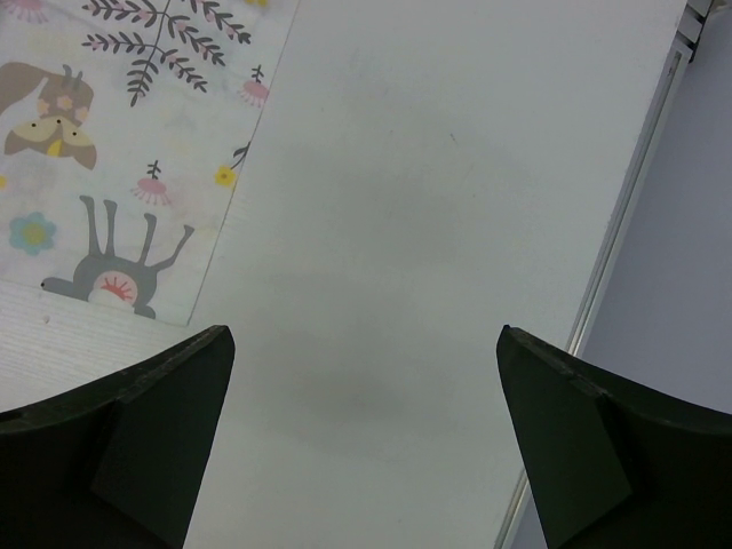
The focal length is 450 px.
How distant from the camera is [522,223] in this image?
0.39 m

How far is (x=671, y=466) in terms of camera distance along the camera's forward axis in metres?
0.06

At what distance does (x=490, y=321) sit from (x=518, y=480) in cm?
15.4

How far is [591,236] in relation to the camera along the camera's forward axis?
0.41 meters

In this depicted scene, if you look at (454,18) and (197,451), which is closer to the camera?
(197,451)

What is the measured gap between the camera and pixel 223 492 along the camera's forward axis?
329 mm

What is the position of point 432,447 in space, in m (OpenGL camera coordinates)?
(0.060, -0.148, -0.378)

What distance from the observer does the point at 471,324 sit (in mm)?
382

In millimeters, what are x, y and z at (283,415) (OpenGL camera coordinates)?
(-59, -108, -339)

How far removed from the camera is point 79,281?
0.29m

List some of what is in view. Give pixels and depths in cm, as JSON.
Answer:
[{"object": "mat", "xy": [114, 159], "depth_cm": 29.4}]

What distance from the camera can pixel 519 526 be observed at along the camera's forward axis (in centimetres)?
43.4

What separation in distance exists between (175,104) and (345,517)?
33.5 centimetres

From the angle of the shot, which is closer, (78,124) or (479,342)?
(78,124)

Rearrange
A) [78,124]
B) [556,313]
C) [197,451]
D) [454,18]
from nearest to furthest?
[197,451] → [78,124] → [454,18] → [556,313]

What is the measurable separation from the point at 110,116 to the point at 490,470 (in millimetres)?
407

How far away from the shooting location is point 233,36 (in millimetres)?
311

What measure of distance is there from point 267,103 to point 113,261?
0.496 feet
